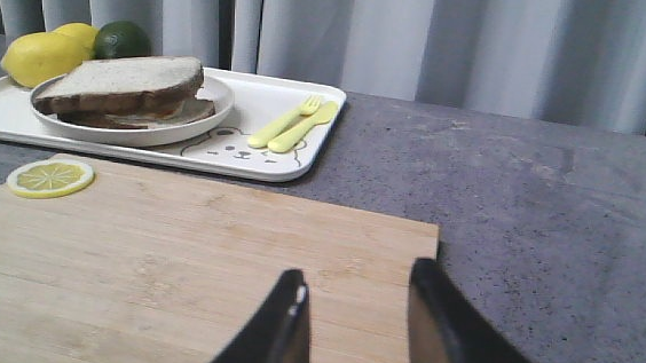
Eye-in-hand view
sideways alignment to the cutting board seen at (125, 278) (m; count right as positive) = -0.142
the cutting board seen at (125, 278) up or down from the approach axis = down
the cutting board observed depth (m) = 0.343
